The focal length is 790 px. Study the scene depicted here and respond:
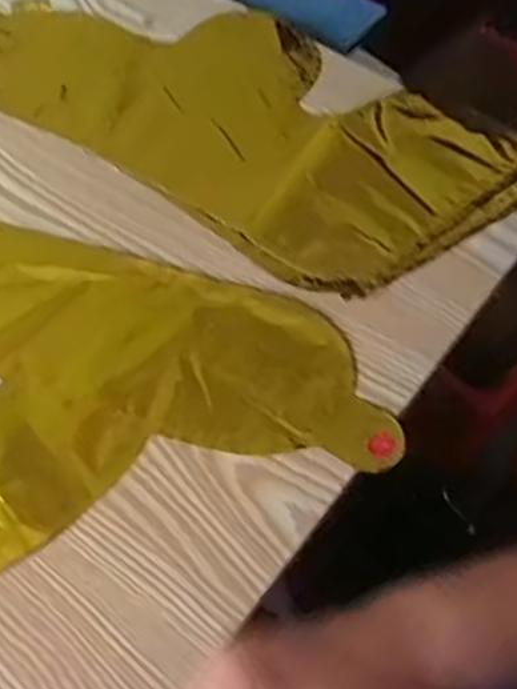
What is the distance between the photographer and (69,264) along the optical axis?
48.6 cm

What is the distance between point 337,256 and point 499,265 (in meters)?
0.104

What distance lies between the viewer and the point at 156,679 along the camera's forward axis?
35.5 cm

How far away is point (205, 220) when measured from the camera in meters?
0.515

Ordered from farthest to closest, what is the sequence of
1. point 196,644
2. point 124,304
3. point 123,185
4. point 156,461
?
point 123,185, point 124,304, point 156,461, point 196,644

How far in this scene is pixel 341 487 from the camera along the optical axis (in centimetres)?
41.4

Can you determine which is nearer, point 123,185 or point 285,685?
point 285,685

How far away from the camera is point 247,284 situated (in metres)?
0.487

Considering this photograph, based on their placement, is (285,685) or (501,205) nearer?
(285,685)

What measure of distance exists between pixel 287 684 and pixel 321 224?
312 millimetres

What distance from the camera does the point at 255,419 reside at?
435mm

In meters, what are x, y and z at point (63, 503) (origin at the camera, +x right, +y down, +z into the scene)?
(-0.100, 0.082, 0.403)

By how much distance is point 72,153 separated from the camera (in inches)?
21.17

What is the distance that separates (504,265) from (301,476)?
201 mm

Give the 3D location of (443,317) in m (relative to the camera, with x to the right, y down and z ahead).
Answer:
(0.112, -0.016, 0.481)

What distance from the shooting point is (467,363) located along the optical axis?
1049mm

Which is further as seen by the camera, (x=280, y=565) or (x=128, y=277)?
(x=128, y=277)

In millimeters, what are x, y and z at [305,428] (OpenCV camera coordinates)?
(26, 46, 433)

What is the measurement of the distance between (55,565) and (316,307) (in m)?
0.210

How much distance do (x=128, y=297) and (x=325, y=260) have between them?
124mm

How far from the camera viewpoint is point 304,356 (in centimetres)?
45.8

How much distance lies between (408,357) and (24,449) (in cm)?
22.2

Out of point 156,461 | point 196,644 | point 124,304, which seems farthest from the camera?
point 124,304
